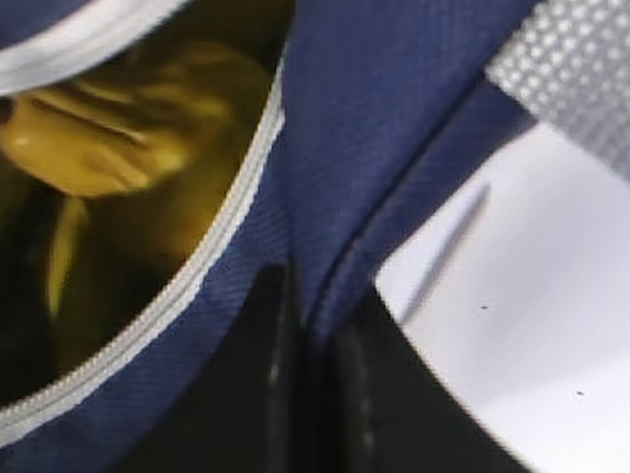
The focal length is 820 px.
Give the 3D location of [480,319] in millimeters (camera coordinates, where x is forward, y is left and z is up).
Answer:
(351, -69, -34)

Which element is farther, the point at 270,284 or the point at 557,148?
the point at 557,148

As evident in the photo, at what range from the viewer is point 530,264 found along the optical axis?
34.7 centimetres

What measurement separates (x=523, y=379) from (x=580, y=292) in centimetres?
4.3

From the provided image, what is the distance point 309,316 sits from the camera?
10.5 centimetres

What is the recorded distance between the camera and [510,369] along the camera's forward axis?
13.85 inches

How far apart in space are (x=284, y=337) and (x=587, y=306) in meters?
0.276

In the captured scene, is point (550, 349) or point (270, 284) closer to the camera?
point (270, 284)

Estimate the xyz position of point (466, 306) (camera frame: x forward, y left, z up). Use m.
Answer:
(0.352, -0.064, -0.029)

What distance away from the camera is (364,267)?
109mm

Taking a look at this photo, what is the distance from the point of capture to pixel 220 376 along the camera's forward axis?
3.49 inches

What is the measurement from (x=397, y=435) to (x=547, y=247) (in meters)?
0.282

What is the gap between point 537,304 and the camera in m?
0.348

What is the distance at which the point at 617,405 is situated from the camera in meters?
0.349

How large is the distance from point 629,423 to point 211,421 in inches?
12.11

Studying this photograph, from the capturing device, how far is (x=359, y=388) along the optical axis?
0.285ft
